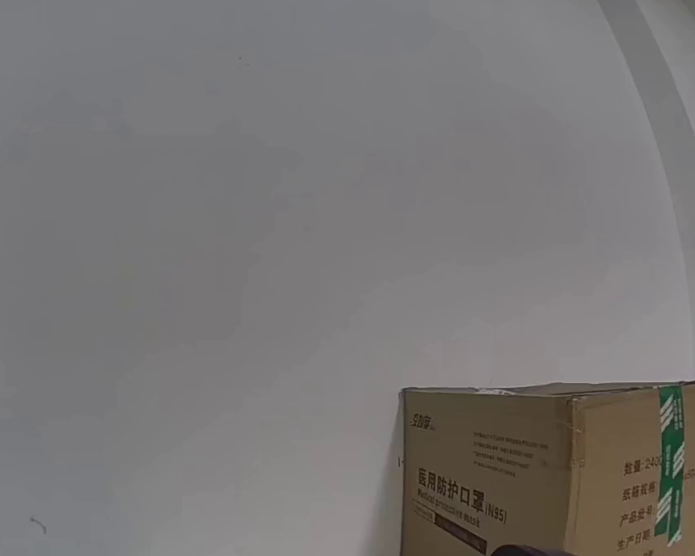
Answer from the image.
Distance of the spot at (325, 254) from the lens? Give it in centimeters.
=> Around 117.3 centimeters.
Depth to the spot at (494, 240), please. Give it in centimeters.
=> Around 133.3 centimeters.
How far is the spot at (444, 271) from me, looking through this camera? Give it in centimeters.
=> Around 126.5 centimeters.
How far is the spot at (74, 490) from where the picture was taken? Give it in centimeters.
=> Around 85.9 centimeters.
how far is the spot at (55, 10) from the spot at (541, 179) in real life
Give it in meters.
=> Around 1.635 meters.
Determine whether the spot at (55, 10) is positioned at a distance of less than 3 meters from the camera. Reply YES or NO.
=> YES.
